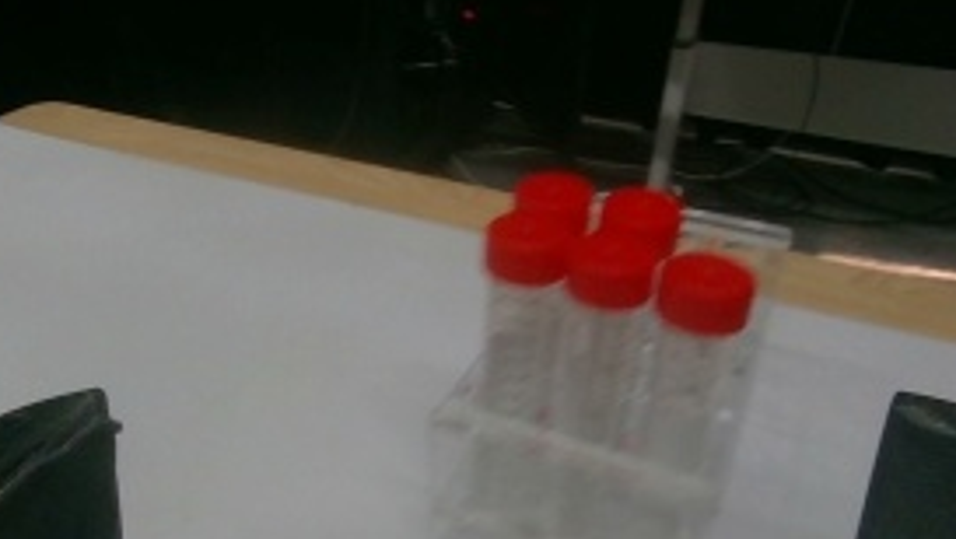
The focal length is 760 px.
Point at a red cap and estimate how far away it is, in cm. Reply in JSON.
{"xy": [705, 281], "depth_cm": 16.9}
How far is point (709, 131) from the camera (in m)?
2.023
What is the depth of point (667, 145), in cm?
162.7
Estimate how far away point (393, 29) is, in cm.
155.9
